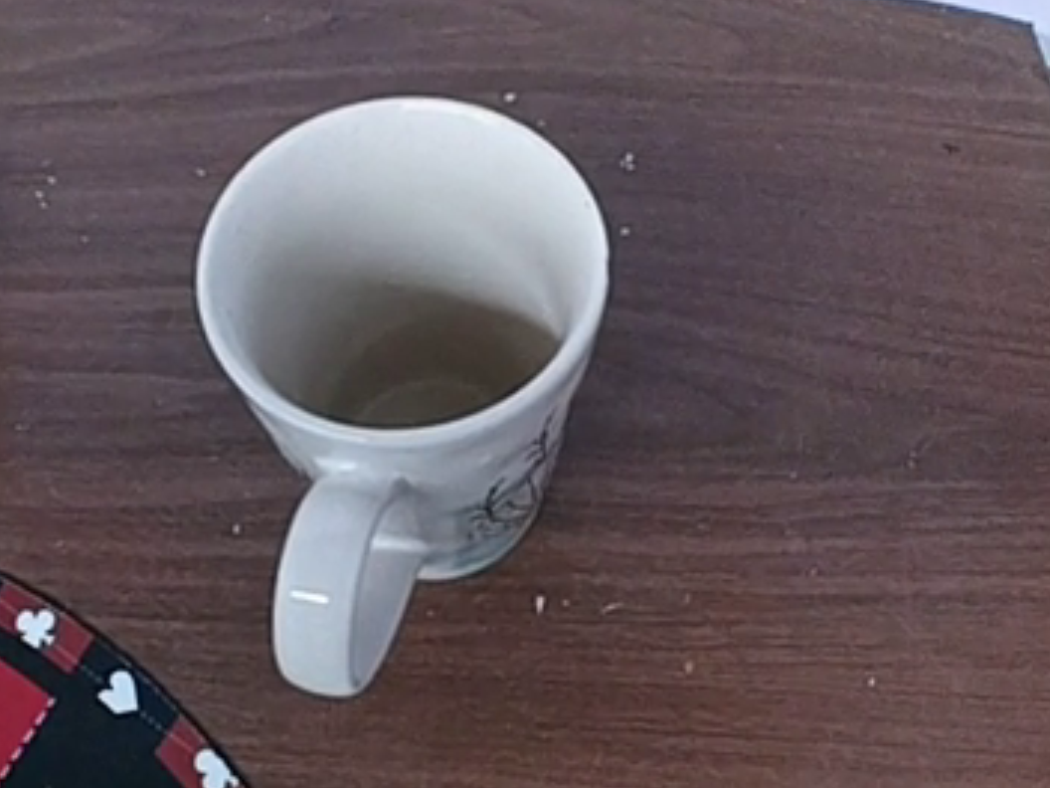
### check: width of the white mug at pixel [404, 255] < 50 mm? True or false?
false

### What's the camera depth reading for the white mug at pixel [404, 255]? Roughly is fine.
278 mm

